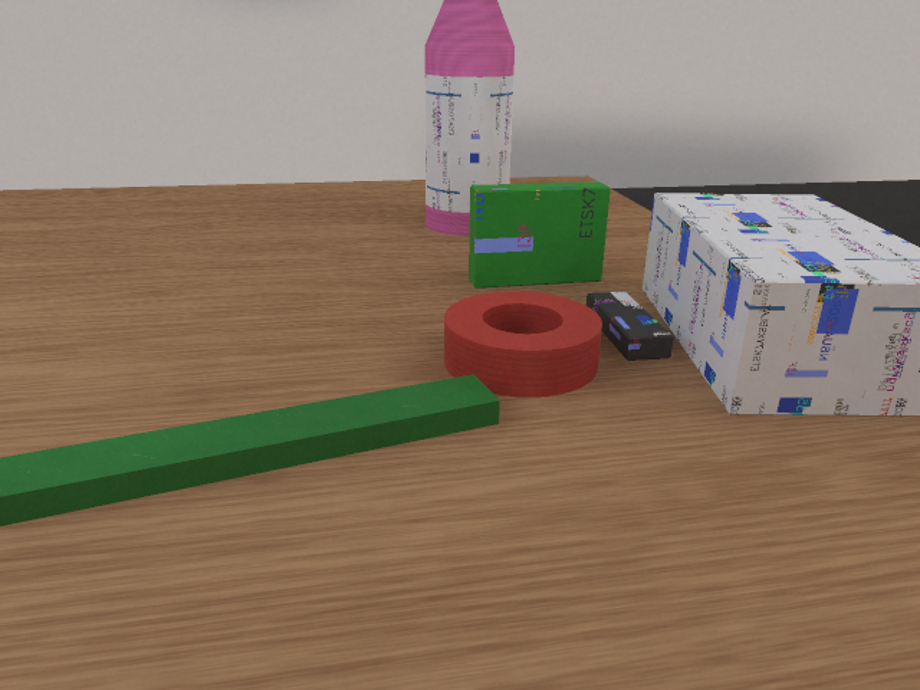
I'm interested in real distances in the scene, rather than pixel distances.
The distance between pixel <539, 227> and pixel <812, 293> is 155 millimeters.
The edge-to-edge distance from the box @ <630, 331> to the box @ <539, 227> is 42 millimeters.
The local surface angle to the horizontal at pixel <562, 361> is 90°.
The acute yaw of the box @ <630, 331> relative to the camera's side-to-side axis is 81°.
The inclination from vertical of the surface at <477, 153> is 0°.
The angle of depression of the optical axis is 24°.
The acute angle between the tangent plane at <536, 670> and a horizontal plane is 0°.
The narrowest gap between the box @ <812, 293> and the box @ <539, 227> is 23 millimeters.
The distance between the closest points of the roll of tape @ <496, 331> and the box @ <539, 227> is 56 millimeters.
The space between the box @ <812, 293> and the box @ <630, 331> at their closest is 8 millimeters.
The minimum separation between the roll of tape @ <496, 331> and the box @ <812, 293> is 39 millimeters.
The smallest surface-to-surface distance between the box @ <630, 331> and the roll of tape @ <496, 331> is 12 millimeters.
